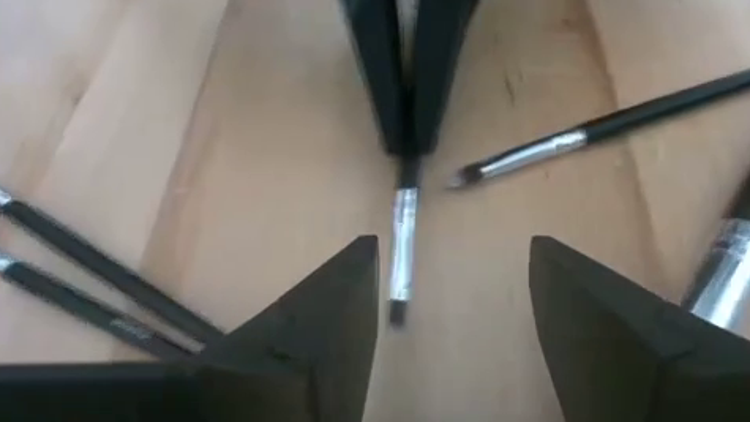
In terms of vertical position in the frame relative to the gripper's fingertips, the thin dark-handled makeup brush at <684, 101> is further up.
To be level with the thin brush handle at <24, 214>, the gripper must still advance 4.3 cm.
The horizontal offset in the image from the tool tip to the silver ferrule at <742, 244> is 6.6 cm to the right.
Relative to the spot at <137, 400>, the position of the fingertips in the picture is higher.
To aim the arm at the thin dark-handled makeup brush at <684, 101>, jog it 6.7 cm to the right and 2.3 cm up.
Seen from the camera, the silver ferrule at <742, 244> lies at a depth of 11.7 cm.
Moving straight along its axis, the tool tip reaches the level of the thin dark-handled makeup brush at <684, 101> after 4.8 cm.
